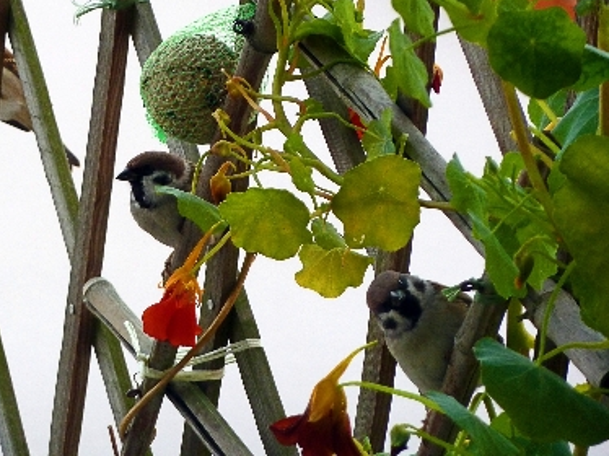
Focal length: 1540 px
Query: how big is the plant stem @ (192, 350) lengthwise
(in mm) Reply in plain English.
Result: The object referred to as the plant stem @ (192, 350) is roughly 153mm long.
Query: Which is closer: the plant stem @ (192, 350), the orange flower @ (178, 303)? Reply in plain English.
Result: Between the plant stem @ (192, 350) and the orange flower @ (178, 303), the one more in the foreground is the orange flower.
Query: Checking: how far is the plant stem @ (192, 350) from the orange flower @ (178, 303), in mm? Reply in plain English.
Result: The distance of the plant stem @ (192, 350) from the orange flower @ (178, 303) is about 210mm.
